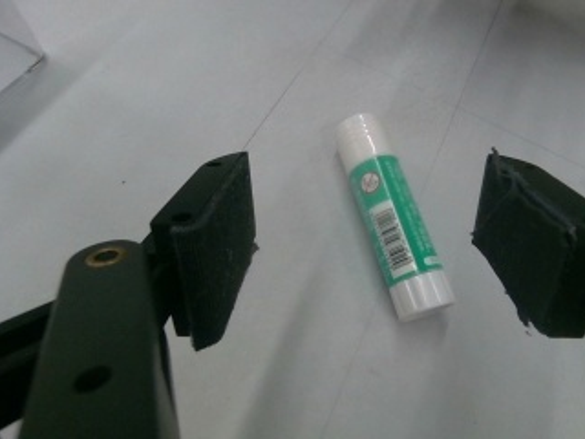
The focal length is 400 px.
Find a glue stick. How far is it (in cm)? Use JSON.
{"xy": [408, 260], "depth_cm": 16.0}
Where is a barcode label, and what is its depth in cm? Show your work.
Position in the image: (392, 238)
Opposite edges: (380, 205), (404, 272)
Size in the image = sqrt((404 - 380)^2 + (272 - 205)^2) = 71 px
Actual size ≈ 3.0 cm
Depth = focal length * actual size / size in the image = 400 * 3.0 / 71 = 16.9 cm
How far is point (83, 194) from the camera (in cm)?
17.5
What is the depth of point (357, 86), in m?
0.229
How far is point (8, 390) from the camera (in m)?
0.061
